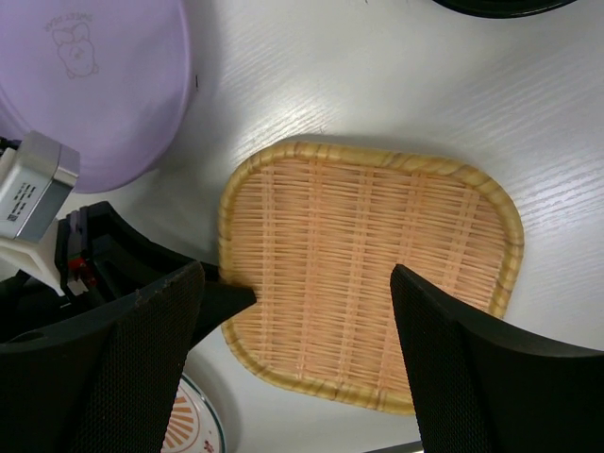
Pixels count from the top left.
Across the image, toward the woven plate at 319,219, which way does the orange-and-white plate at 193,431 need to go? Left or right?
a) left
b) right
b) right
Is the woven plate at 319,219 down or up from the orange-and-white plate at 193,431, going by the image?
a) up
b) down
a) up
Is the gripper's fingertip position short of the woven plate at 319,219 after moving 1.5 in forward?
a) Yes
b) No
a) Yes
